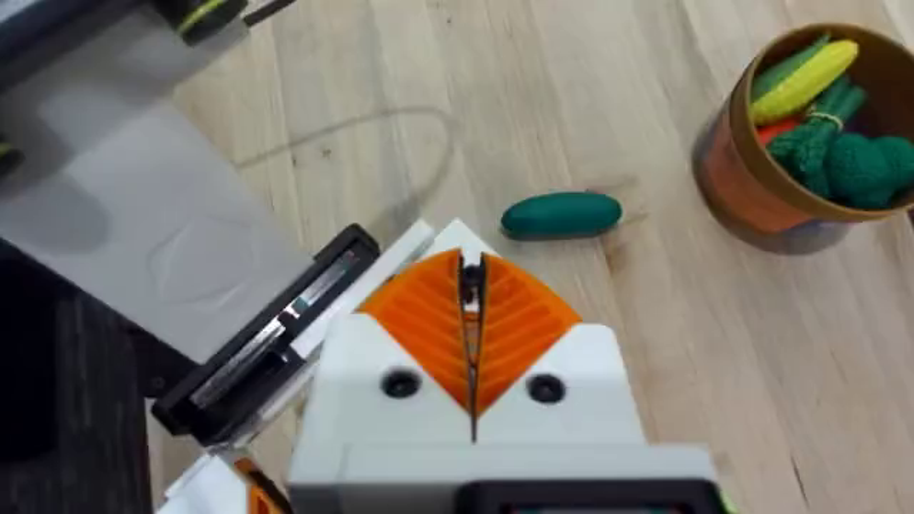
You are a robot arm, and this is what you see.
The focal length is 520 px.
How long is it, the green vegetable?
9.2 centimetres
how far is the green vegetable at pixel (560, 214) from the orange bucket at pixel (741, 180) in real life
12.8 centimetres
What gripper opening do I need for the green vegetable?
3.6 centimetres
